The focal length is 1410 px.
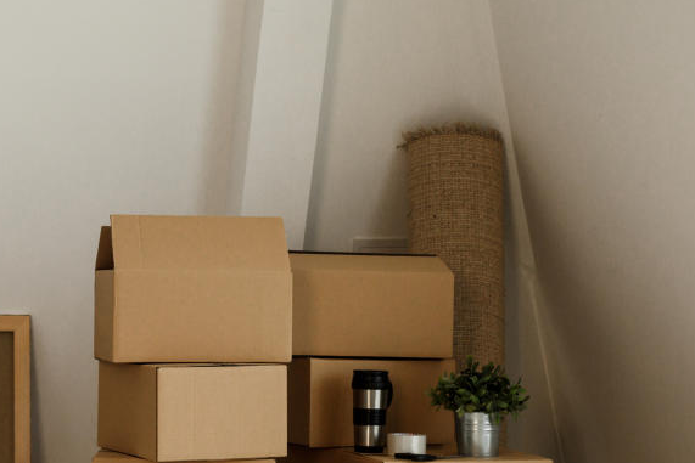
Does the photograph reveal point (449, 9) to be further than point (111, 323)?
Yes

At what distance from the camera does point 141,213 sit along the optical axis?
4.24 meters

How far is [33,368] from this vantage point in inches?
168

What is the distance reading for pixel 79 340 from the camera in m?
4.27

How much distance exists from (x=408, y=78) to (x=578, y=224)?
0.68 m

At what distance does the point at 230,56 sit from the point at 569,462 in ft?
5.77

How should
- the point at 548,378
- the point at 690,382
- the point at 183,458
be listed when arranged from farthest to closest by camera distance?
the point at 548,378, the point at 690,382, the point at 183,458

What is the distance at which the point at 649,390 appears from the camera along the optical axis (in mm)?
4091

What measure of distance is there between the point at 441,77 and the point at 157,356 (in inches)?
57.6

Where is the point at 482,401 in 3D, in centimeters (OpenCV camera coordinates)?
(34, 43, 357)

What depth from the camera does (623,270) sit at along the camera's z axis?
3985 mm

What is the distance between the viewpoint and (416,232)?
4261 millimetres

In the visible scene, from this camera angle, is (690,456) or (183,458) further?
(690,456)

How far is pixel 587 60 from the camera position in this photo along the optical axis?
3774 mm

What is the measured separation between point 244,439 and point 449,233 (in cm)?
114

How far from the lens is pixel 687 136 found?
3467mm

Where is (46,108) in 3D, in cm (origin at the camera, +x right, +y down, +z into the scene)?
(-86, -35, 404)

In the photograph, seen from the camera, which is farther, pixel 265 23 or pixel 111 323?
pixel 265 23

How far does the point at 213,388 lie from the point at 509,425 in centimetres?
156

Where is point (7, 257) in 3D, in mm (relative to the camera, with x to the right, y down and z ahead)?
(-1007, 76, 4154)

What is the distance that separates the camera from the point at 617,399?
428 cm

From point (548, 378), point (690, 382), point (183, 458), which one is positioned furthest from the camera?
point (548, 378)

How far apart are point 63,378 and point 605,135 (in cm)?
177
